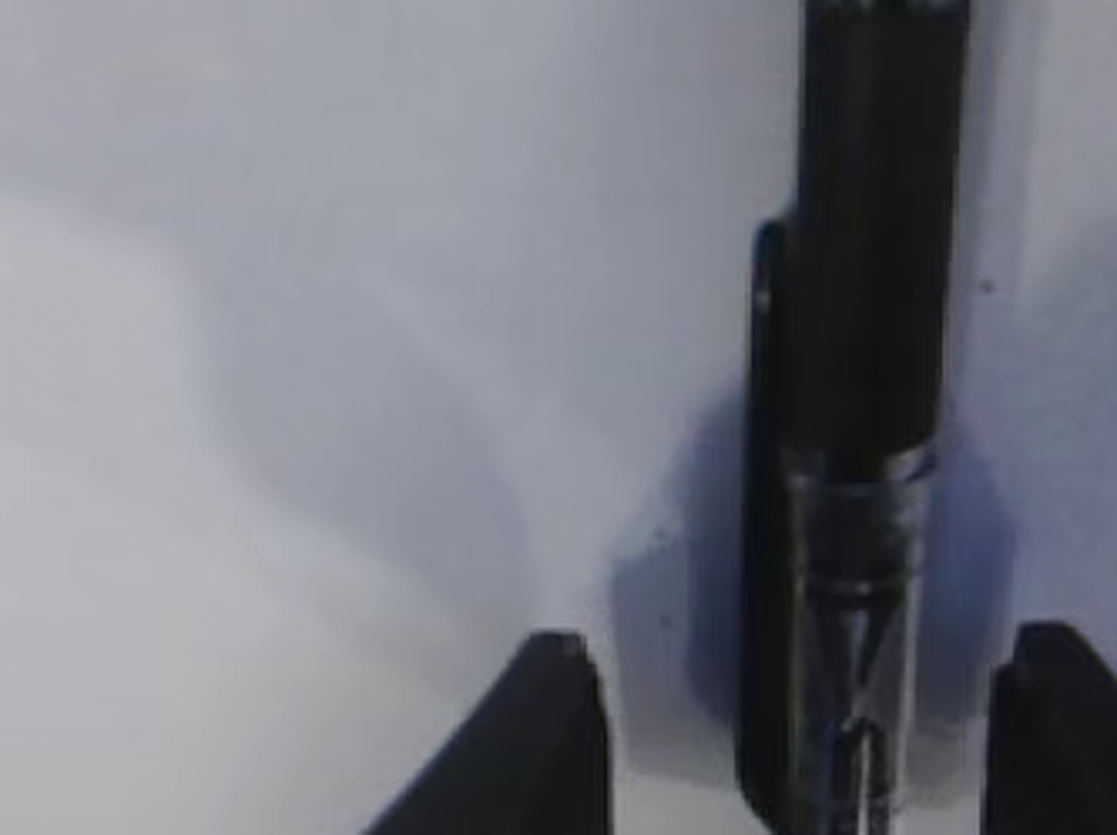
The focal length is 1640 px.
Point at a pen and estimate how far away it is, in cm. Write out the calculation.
Pixel: (846, 353)
Endpoints: (764, 230), (951, 244)
Apparent span = sqrt((951 - 764)^2 + (244 - 230)^2) = 188 px
True span: about 1.3 cm
Depth = focal length * true span / apparent span = 1640 * 1.3 / 188 = 11.3 cm
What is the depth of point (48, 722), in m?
0.132
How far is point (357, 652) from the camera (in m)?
0.128
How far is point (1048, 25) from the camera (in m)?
0.105
